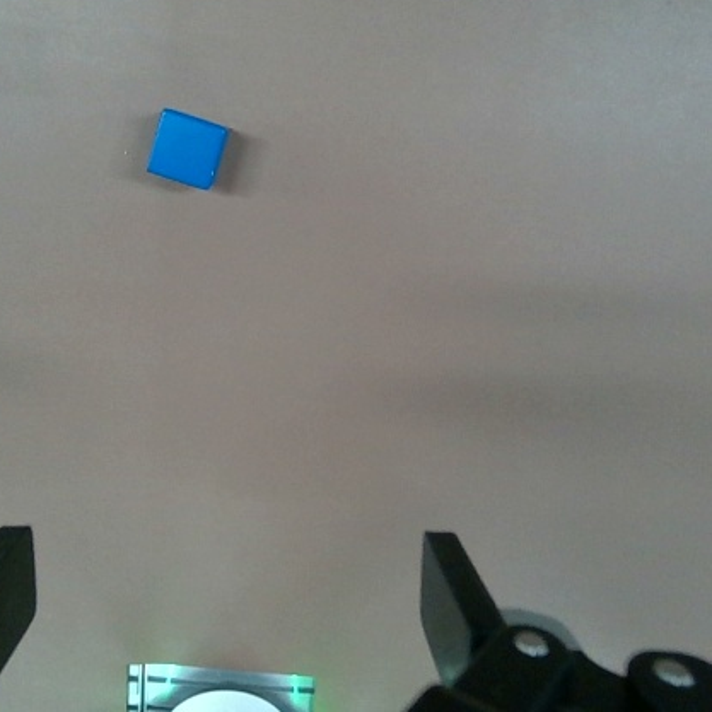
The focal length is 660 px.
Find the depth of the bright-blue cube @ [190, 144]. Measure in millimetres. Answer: Its depth is about 498 millimetres.
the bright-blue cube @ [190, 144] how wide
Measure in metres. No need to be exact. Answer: Looks like 0.05 metres.
